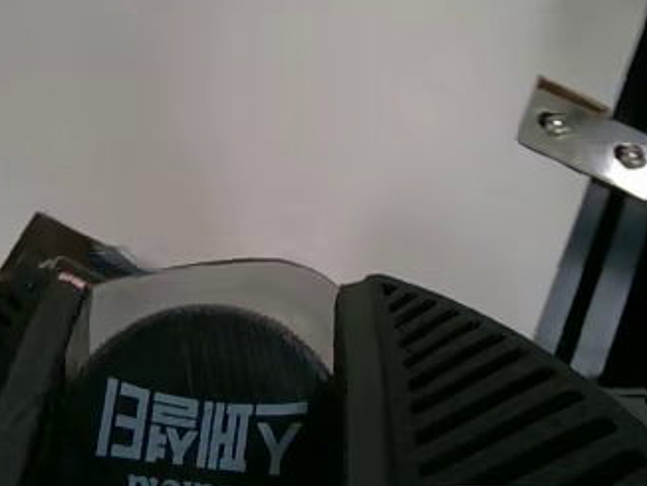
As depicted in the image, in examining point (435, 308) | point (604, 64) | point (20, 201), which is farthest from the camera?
point (604, 64)

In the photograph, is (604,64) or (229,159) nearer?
(229,159)

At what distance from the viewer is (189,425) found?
0.332 feet

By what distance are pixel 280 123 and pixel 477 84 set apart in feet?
0.323

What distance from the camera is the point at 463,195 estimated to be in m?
0.364

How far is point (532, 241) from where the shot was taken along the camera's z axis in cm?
36.4

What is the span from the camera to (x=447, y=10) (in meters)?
0.385

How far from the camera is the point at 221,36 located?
362 millimetres

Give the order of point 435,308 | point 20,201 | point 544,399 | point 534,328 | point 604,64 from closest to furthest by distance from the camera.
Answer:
point 544,399 → point 435,308 → point 20,201 → point 534,328 → point 604,64

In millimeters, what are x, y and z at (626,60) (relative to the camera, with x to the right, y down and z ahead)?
(150, -91, 395)

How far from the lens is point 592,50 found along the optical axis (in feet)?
1.288

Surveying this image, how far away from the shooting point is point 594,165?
1.245 ft

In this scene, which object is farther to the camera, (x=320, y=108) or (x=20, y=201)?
(x=320, y=108)

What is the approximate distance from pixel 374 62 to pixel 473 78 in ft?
0.160

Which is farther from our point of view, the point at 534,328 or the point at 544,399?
the point at 534,328

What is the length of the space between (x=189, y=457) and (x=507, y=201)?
28.9 cm

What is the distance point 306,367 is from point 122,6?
0.976 feet

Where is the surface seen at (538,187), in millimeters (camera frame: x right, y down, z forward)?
(100, -26, 371)

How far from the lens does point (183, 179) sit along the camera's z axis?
1.127 ft

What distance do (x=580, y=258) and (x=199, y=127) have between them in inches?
7.34

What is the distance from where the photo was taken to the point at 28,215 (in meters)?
0.329

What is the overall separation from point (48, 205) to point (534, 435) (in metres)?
0.286

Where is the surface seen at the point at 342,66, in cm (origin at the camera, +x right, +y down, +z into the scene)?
(0.9, -8.4, 36.9)
